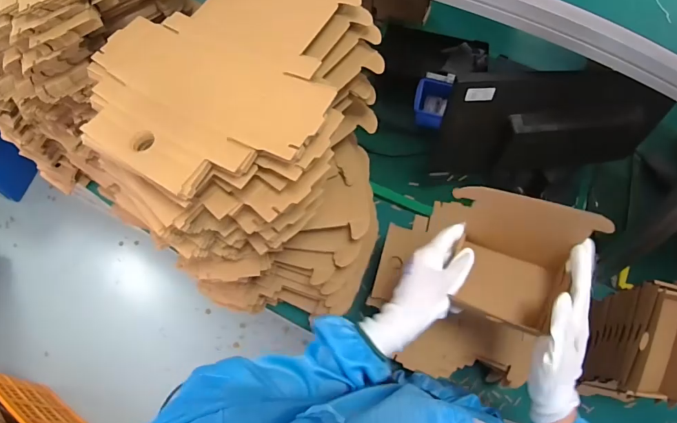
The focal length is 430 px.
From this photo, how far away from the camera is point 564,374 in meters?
0.36

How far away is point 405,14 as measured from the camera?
104.8cm

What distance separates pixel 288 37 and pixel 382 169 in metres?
0.51

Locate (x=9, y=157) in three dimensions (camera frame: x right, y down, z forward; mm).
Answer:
(-1618, -194, 1640)

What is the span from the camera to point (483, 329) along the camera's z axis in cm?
62.7

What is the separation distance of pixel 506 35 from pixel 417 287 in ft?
2.92

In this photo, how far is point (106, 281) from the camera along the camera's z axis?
1.58m

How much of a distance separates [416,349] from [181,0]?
1.931ft

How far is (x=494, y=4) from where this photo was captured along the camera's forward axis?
423 mm

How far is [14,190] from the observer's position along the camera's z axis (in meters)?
1.67

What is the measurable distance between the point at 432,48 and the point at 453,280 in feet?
2.31

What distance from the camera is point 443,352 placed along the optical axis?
61.3 centimetres

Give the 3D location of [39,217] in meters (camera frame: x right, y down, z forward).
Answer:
(-1.411, 0.095, 1.683)

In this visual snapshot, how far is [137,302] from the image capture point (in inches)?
61.43

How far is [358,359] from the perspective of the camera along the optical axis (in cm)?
40.6

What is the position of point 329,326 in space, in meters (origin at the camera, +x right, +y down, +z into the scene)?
(-0.006, 0.119, 0.432)
